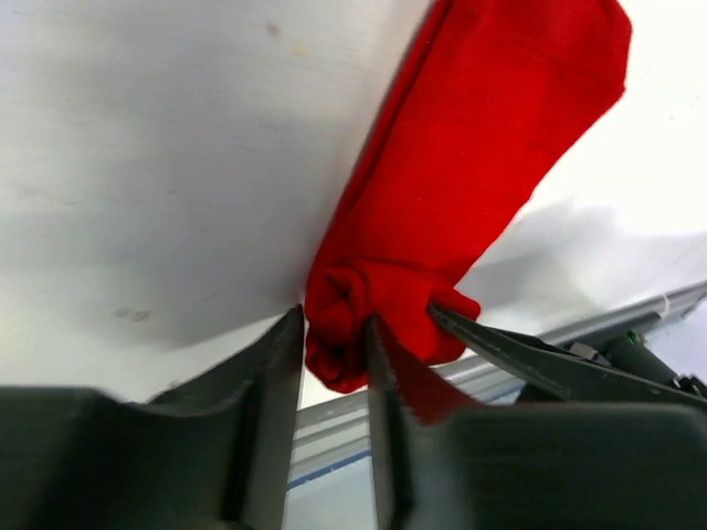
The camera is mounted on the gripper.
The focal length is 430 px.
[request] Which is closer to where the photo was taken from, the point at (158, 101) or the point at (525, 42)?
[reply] The point at (158, 101).
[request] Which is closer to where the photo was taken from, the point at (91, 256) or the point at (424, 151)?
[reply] The point at (91, 256).
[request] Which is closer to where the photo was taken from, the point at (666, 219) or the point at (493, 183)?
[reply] The point at (493, 183).
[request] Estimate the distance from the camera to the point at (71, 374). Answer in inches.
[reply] 5.0 in.
